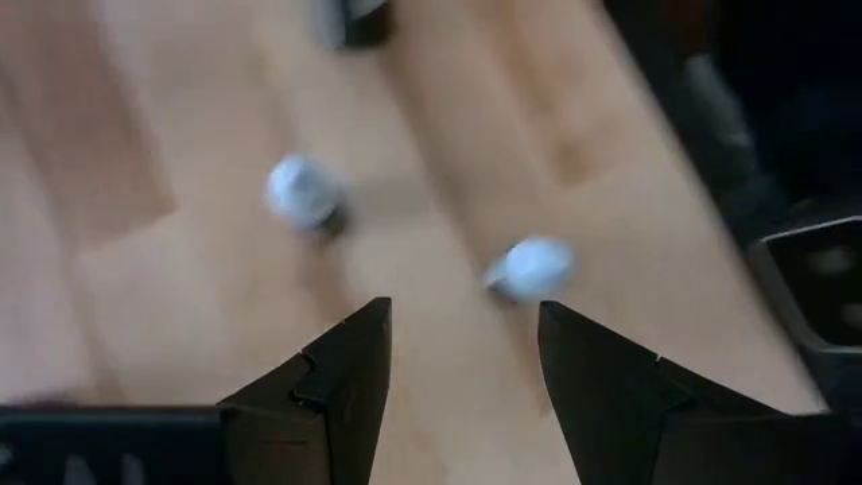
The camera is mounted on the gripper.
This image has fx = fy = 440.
Which way would a fan aimed from the small white-capped bottle at pixel (531, 274) at the white dropper cap at pixel (303, 193) push the air, right or left as seen by the camera?
Options: right | left

left

To keep a tool well away from the white dropper cap at pixel (303, 193), on which side of the small white-capped bottle at pixel (531, 274) should it wait, right or left in the image?
Options: left | right

right

